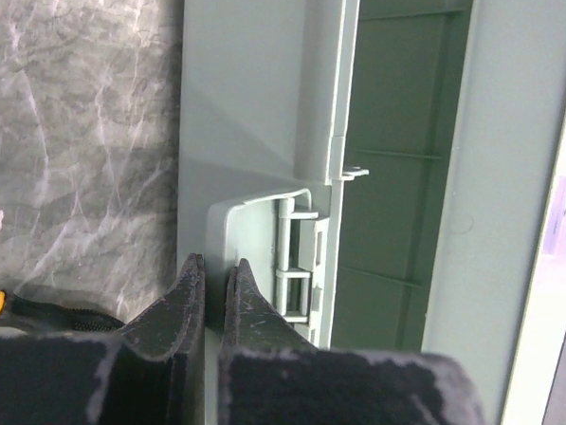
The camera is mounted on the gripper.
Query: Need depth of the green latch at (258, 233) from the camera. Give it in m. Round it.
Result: 0.16
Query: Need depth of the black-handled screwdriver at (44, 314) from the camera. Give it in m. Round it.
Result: 0.19
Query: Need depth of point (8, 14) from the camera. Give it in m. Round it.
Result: 0.17
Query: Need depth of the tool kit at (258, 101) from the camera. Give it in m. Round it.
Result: 0.20
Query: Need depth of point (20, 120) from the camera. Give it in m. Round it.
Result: 0.18
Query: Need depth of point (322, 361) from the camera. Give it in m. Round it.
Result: 0.03
